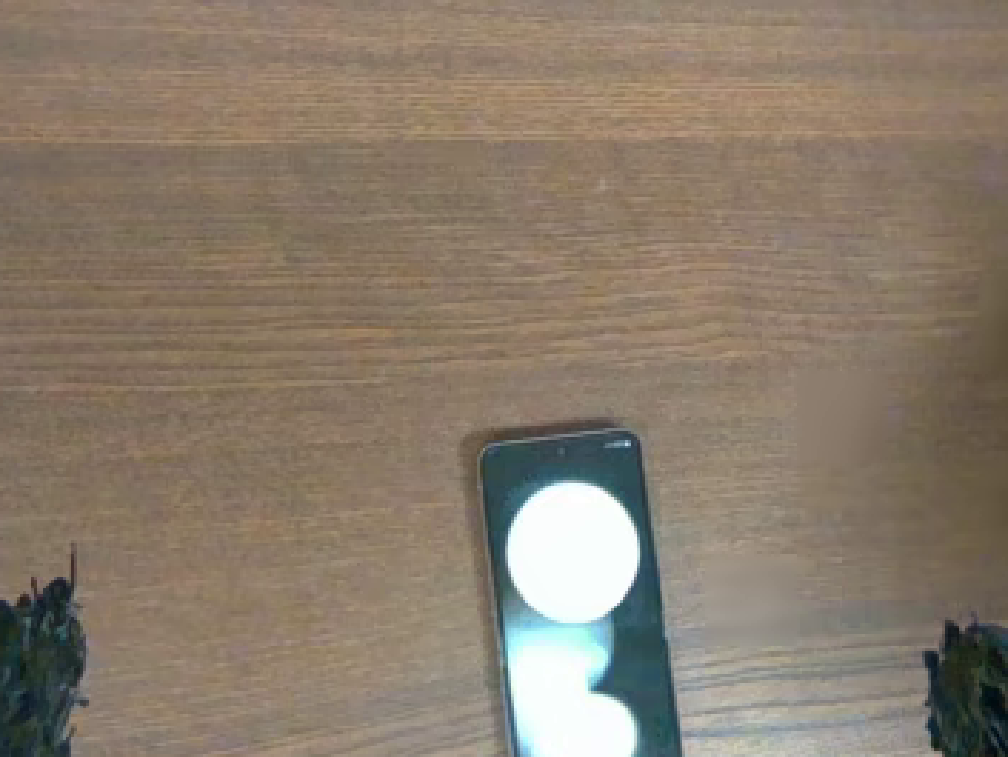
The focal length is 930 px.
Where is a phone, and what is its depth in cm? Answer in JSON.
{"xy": [575, 584], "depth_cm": 38.3}
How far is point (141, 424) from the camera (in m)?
0.363
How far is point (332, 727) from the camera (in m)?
0.357
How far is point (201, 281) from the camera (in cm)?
37.9
